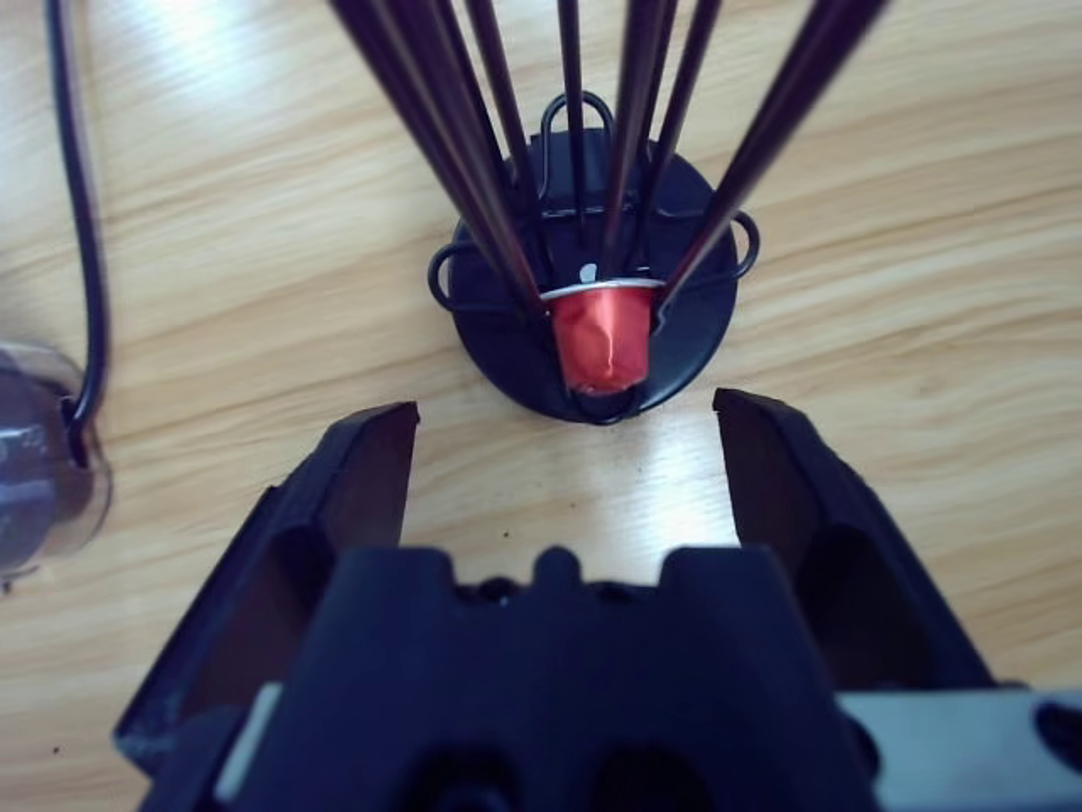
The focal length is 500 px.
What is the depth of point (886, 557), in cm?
6.8
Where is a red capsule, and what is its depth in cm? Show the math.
Position in the image: (601, 335)
Edges: (599, 281), (628, 389)
Span in the image = sqrt((628 - 599)**2 + (389 - 281)**2) = 112 px
True span ~ 3.0 cm
Distance from the camera = focal length * true span / span in the image = 500 * 3.0 / 112 = 13.4 cm
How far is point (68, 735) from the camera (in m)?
0.216
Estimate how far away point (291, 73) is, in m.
0.204
